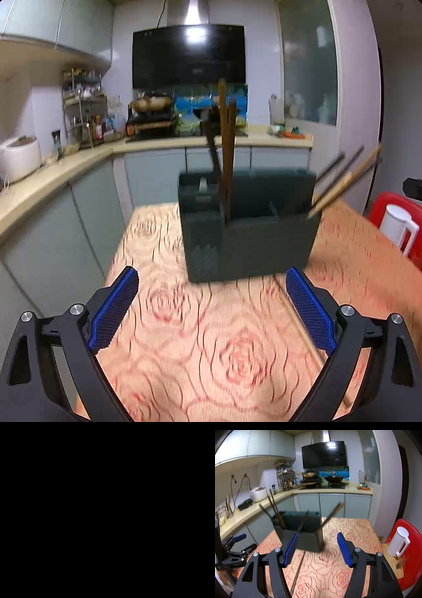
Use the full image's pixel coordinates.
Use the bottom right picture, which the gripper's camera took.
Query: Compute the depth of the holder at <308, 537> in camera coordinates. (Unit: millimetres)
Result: about 279 mm
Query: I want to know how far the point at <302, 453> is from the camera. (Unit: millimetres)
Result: about 1222 mm
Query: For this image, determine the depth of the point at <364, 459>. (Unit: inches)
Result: about 38.3 in
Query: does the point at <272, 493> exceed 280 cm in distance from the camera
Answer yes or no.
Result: no
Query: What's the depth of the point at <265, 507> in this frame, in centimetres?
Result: about 74.4 cm
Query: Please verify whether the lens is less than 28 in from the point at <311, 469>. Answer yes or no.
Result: no
